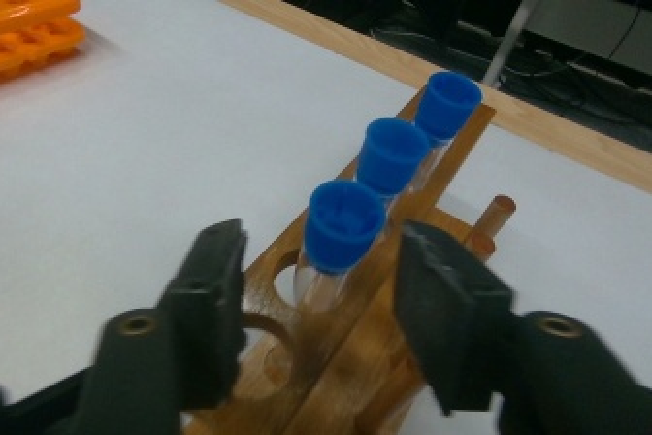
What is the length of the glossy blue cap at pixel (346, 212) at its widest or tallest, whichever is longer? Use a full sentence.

Judging from the image, the glossy blue cap at pixel (346, 212) is about 1.7 centimetres long.

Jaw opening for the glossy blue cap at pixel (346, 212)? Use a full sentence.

A grasp on the glossy blue cap at pixel (346, 212) requires a jaw opening of about 1.2 centimetres.

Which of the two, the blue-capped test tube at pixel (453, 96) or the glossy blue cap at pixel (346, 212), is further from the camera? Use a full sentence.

Between the glossy blue cap at pixel (346, 212) and the blue-capped test tube at pixel (453, 96), the one that lies farther from the camera is the blue-capped test tube.

